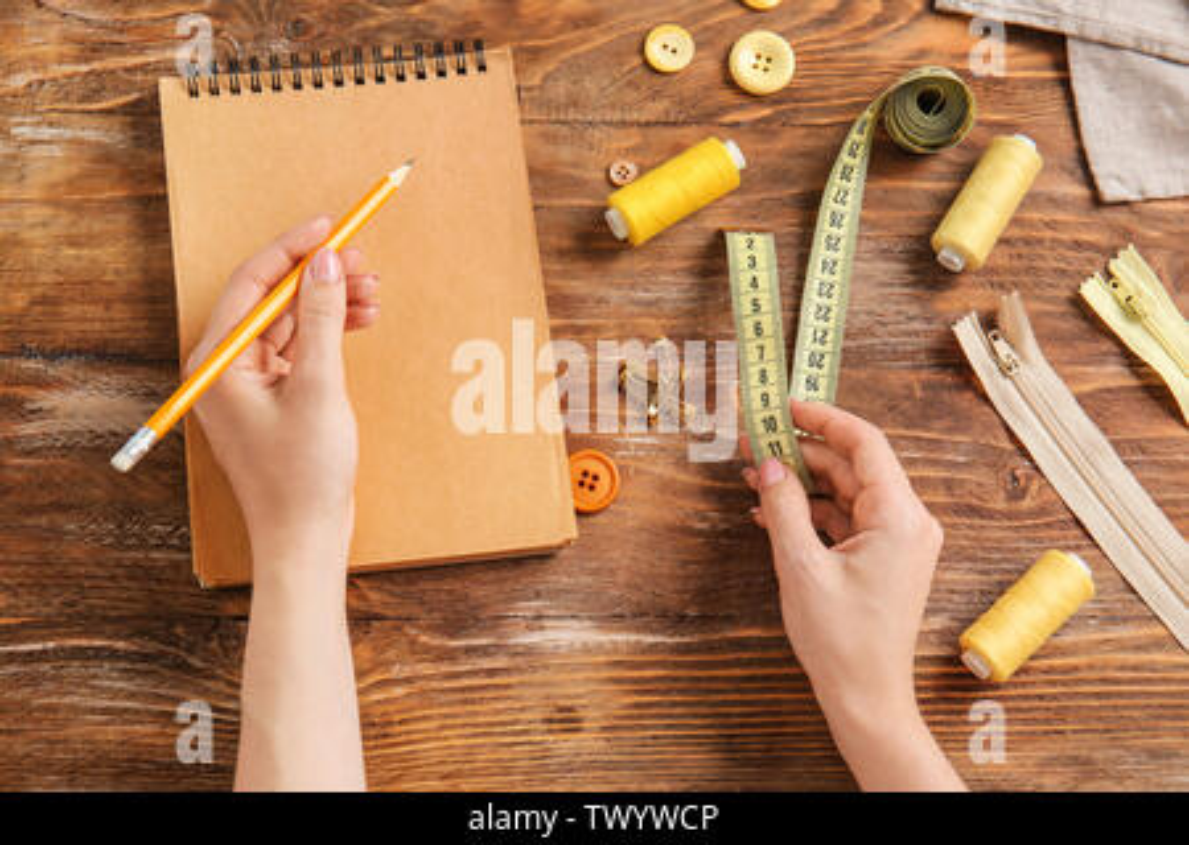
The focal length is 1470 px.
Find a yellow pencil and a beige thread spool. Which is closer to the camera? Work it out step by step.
Yellow pencil: at (252, 328), depth ~ 57.7 cm
Beige thread spool: at (986, 202), depth ~ 64.3 cm
Depths: 57.7 < 64.3
Answer: yellow pencil
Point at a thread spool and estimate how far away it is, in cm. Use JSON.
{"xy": [675, 191], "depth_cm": 63.6}
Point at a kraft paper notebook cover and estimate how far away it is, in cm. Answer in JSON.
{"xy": [421, 291], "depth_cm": 63.2}
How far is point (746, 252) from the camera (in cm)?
64.5
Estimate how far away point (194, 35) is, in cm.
66.0
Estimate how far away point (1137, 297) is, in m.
0.655
